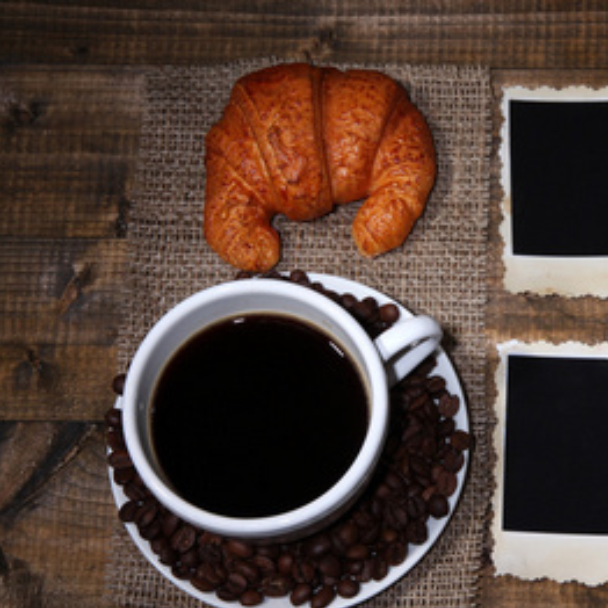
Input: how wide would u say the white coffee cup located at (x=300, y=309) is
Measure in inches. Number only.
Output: 4.0
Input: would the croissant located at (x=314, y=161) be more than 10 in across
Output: No.
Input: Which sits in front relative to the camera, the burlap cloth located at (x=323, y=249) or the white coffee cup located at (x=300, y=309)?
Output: white coffee cup
